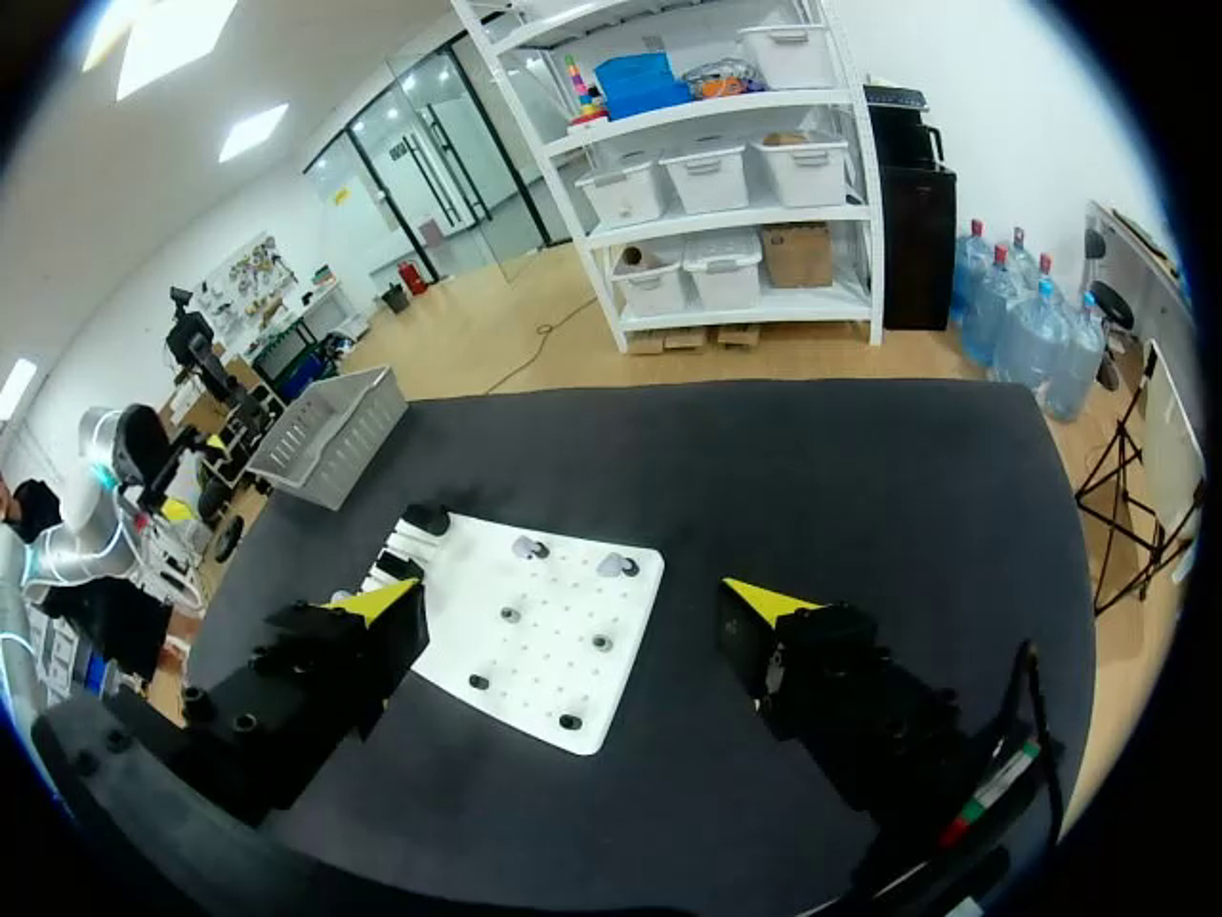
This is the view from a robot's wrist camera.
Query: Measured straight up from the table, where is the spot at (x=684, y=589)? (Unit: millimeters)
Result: approx. 0 mm
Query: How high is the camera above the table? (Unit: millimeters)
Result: approx. 271 mm
